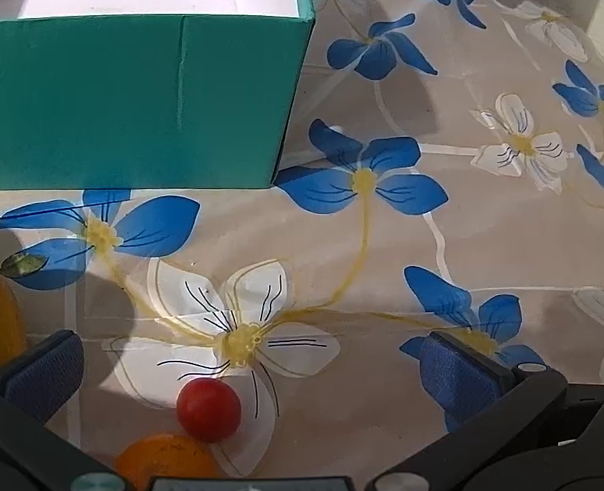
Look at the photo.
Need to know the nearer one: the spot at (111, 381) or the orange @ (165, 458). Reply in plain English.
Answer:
Weighing the spot at (111, 381) against the orange @ (165, 458) for camera distance, the nearer is the orange @ (165, 458).
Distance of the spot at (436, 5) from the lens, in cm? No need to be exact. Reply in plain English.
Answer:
The spot at (436, 5) sits 43cm from the camera.
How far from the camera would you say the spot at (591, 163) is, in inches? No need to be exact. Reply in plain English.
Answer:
Seen from the camera, the spot at (591, 163) lies at a depth of 15in.
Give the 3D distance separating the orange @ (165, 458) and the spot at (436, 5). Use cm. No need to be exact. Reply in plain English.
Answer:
In the real scene, the orange @ (165, 458) and the spot at (436, 5) are separated by 43cm, point to point.
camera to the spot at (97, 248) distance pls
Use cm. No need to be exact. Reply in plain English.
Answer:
The spot at (97, 248) appears at a camera distance of 24cm.
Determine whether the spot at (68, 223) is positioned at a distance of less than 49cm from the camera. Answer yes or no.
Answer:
yes
